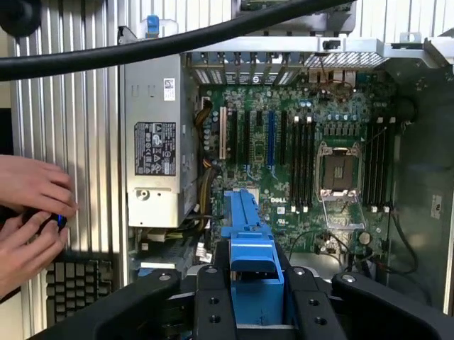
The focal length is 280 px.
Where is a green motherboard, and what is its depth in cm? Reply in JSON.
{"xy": [312, 162], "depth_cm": 47.4}
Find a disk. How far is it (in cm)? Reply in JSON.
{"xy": [248, 227], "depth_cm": 14.8}
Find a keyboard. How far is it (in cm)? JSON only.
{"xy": [74, 279], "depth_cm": 50.5}
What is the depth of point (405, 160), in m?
0.44
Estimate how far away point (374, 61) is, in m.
0.39
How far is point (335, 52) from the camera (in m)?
0.32
